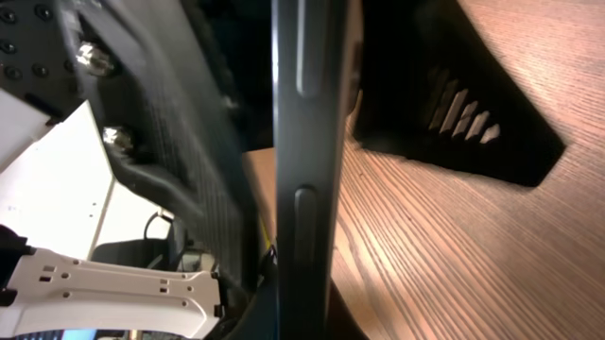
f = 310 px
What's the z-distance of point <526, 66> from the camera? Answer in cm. 29.5
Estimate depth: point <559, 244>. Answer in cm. 24.3
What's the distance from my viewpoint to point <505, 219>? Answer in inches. 11.0
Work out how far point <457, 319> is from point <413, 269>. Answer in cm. 6.4
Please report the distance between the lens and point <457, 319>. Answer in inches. 11.5
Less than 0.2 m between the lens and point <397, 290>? No.
